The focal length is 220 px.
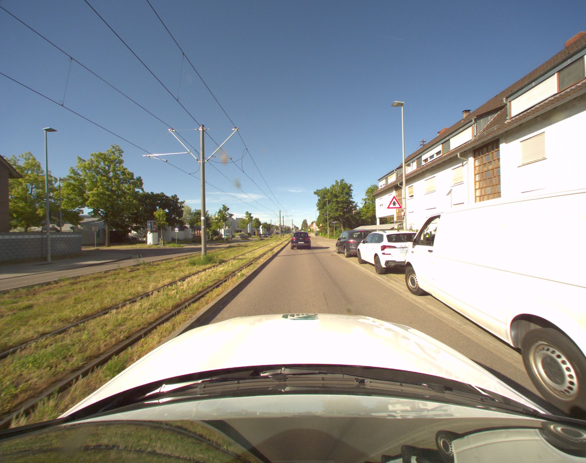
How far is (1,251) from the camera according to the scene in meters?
12.5

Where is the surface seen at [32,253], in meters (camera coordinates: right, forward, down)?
(-16.83, 13.97, 1.43)

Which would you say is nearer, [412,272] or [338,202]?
[412,272]

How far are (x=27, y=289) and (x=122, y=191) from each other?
34.3 meters

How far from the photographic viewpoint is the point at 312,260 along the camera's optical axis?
11.9 meters

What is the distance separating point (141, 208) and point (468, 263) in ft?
127

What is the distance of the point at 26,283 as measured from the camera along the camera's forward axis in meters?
8.04

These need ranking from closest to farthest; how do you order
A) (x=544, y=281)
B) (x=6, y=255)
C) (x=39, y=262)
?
(x=544, y=281) < (x=6, y=255) < (x=39, y=262)

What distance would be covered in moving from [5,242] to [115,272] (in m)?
9.86

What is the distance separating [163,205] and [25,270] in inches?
1076

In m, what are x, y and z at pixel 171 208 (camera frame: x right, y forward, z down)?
(-24.36, 42.57, -4.19)

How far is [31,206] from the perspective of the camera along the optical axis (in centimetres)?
3043

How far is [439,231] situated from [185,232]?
58921 mm

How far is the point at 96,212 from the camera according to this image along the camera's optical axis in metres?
31.0

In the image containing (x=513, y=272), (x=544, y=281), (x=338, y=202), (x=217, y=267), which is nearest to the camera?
(x=544, y=281)

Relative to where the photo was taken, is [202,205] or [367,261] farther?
[202,205]

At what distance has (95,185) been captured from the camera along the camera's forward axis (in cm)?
3090

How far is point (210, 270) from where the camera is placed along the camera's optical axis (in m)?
9.04

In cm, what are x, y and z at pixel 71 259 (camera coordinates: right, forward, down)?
(-1644, 1600, 210)

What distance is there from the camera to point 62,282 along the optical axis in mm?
7504

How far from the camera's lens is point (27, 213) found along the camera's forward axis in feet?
98.3

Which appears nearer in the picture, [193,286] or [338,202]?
[193,286]

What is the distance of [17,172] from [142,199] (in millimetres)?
18677
